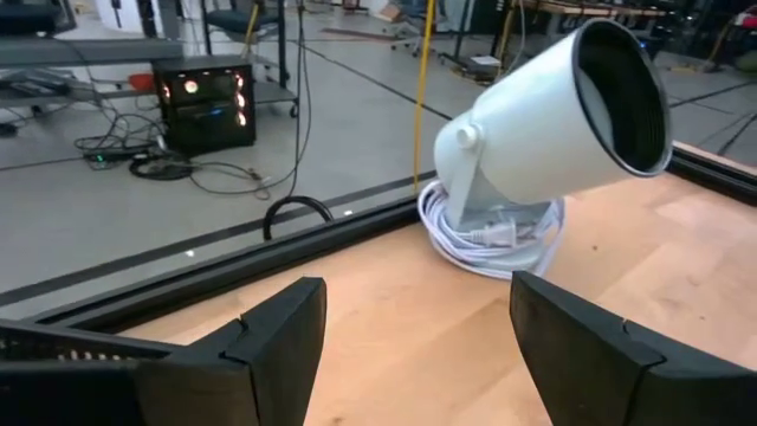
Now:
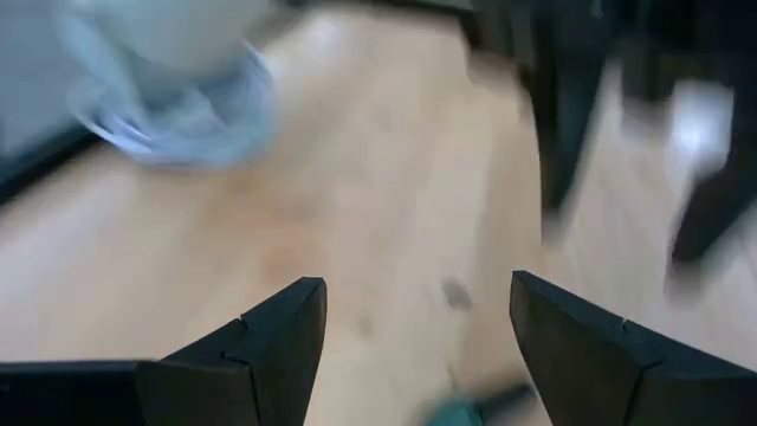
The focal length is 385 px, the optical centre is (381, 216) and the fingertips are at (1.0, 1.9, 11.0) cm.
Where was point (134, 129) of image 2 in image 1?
[445, 224]
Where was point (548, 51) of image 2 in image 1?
out of view
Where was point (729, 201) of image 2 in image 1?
out of view
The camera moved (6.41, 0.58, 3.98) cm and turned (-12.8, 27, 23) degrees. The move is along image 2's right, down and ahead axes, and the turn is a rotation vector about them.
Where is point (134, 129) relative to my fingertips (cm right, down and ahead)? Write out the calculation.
Match in image 1: (445, 224)
Lens distortion: small
Corrected for the turn = (445, 224) rotated by (12.8, -27, -23) degrees = (242, 147)
Parallax in x = 242 - 134 = 108 px
Pixels from centre = 242 - 381 = -139 px
Depth = (focal length · move right - pixels from centre · move ahead) / parallax = (385 · 6.41 - (-139) · 3.98) / 108 = (2467.85 - (-553.22)) / 108 = 3021.07 / 108 = 28.0 cm
Right of the camera ≈ -18.2 cm
Down from the camera ≈ -6.4 cm
Offset = (right, down, depth) - fingertips = (-18.2, -6.4, 28.0) - (1.0, 1.9, 11.0) = (-19.2, -8.3, 17.0) cm
If I closed now, would that point be between the fingertips? no
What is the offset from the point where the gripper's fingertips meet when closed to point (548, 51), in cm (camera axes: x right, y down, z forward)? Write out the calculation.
Match in image 1: out of view, so can't triangulate
Depth by eye ≈ 15.0 cm
Right of the camera = (x - centre x) · depth / focal length = (548 - 381) · 15.0 / 385 = 6.5 cm
Down from the camera = (y - centre y) · depth / focal length = (51 - 216) · 15.0 / 385 = -6.4 cm
Offset = (right, down, depth) - fingertips = (6.5, -6.4, 15.0) - (1.0, 1.9, 11.0) = (5.5, -8.3, 4.0) cm
If I closed now, would that point be between the fingertips? no
